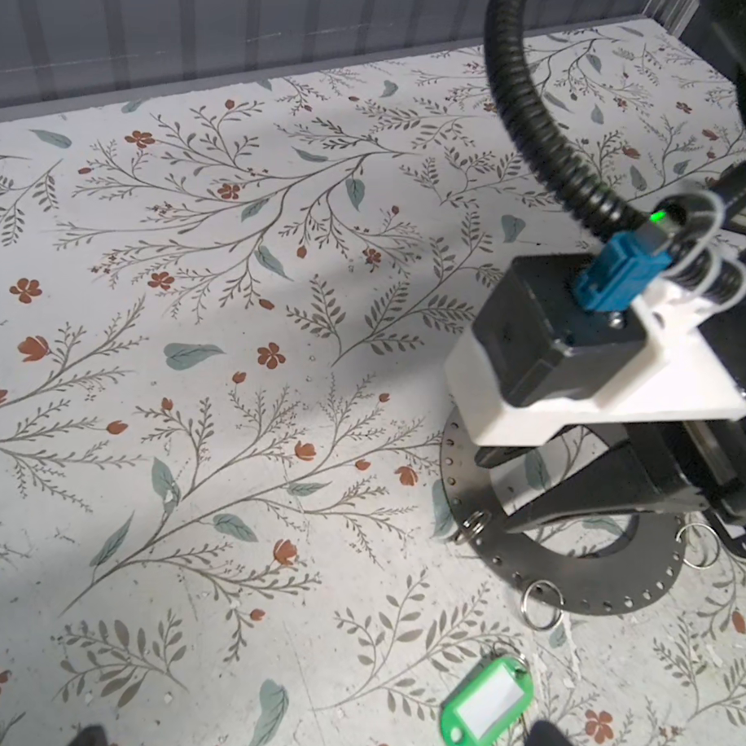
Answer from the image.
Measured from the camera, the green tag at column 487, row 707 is 24cm away.
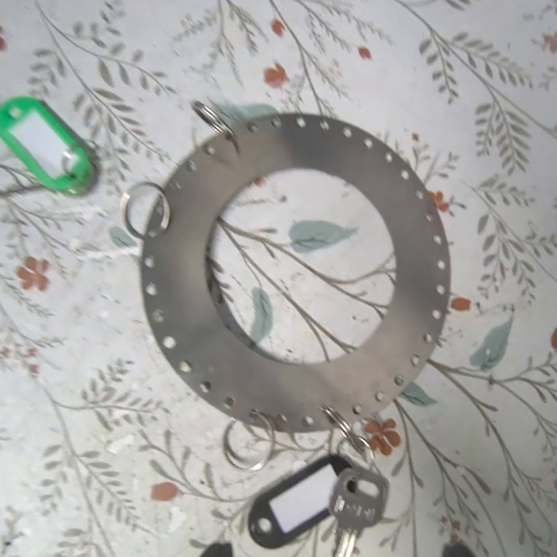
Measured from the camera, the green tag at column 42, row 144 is 20cm away.
